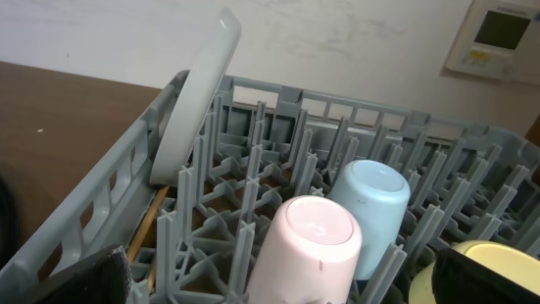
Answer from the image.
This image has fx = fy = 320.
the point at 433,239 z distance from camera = 35.3 cm
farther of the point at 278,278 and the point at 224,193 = the point at 224,193
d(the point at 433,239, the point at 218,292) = 24.6 cm
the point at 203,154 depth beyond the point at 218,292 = 8.4 cm
